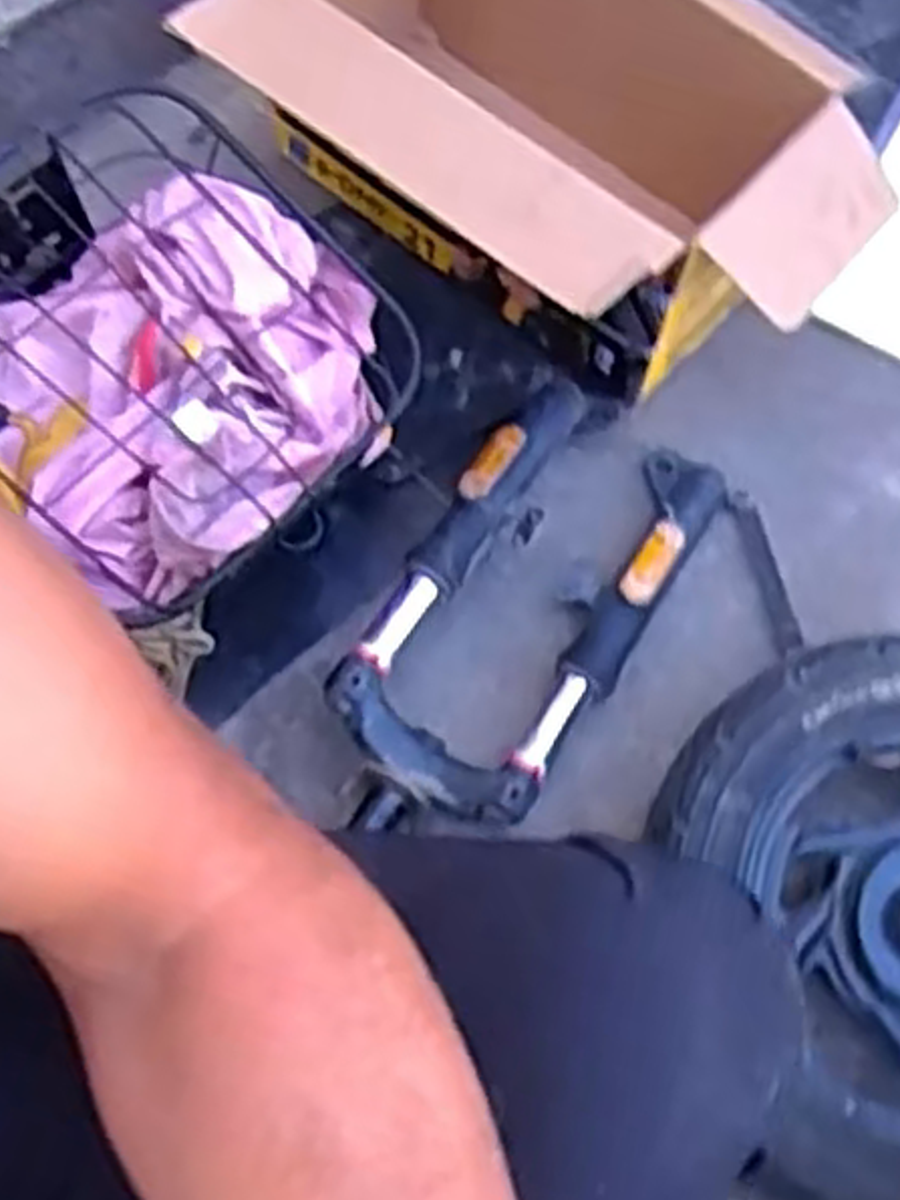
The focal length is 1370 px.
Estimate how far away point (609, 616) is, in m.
0.954
